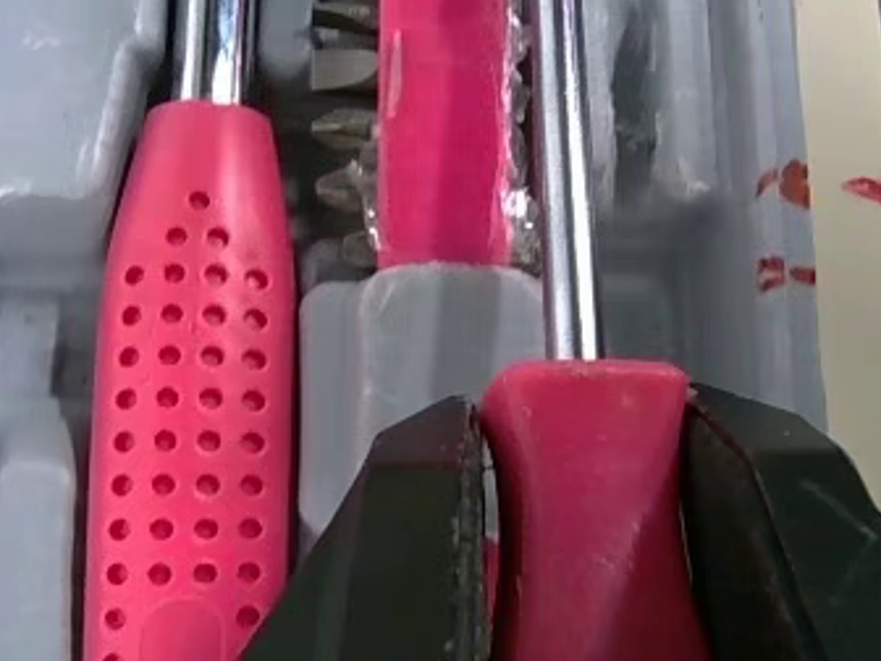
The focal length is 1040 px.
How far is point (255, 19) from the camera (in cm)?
12.9
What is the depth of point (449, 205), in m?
0.121
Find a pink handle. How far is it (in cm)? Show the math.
Location: (192, 452)
Opposite edges: (91, 524), (287, 537)
Span in pixels = √((287 - 91)² + (537 - 524)²) = 196 px
Physical span ≈ 2.0 cm
Distance from the camera = focal length × physical span / span in pixels = 1040 × 2.0 / 196 = 10.6 cm
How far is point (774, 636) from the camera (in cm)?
6.8
